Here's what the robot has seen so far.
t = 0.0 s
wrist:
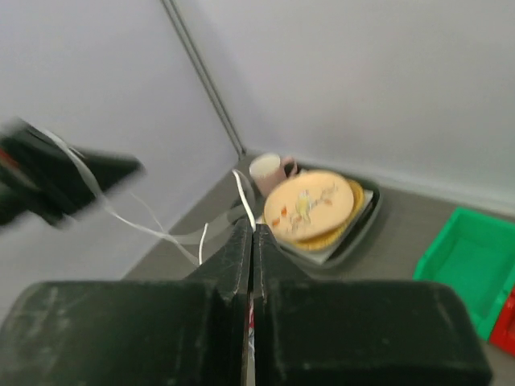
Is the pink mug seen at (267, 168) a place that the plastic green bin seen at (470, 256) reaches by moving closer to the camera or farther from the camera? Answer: farther
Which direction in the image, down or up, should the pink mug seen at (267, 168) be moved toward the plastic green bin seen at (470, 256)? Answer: down
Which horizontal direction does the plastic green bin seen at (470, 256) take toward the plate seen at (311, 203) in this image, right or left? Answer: left
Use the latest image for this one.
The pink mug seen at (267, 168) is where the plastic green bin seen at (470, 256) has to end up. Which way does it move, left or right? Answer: left
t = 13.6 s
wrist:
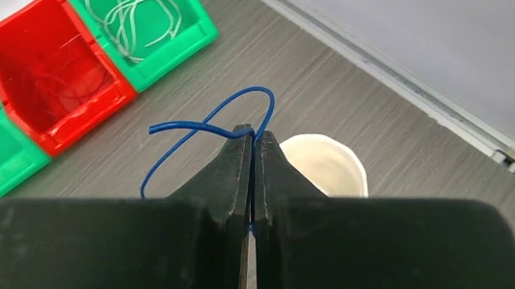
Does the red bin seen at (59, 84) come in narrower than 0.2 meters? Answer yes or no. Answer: yes
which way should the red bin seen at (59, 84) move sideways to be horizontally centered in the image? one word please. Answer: right
